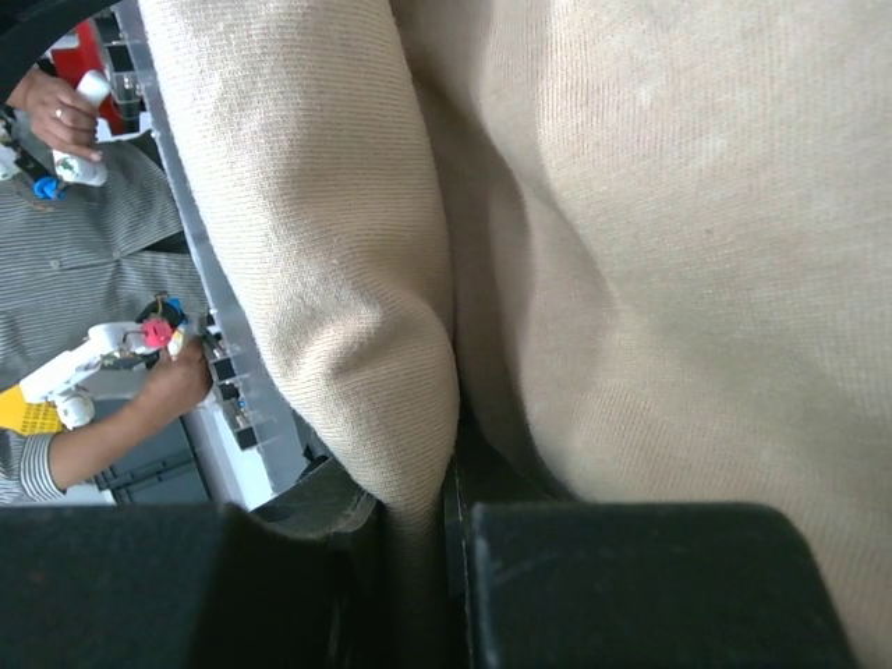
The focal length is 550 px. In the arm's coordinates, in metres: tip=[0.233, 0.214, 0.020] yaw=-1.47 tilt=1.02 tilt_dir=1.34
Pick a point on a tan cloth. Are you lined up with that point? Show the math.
Tan cloth: pixel (664, 170)
Going straight down, the gripper lands at: (468, 392)
Gap right in the picture: about 0.053 m
Gap up in the picture: about 0.077 m
Picture right, in the arm's axes = (cos(yaw), sin(yaw)) = (cos(-1.47), sin(-1.47)) = (0.101, -0.995)
Picture up, in the arm's axes = (-sin(yaw), cos(yaw)) = (0.995, 0.101)
Move = gap right * picture right + gap up * picture up = 0.053 * (0.101, -0.995) + 0.077 * (0.995, 0.101) = (0.082, -0.045) m
Goal = tip + move = (0.233, 0.214) + (0.082, -0.045) = (0.315, 0.169) m
Length of the move = sqrt(0.082^2 + (-0.045)^2) = 0.094 m
Lined up (within 0.02 m)? 0.094 >= 0.02, so no
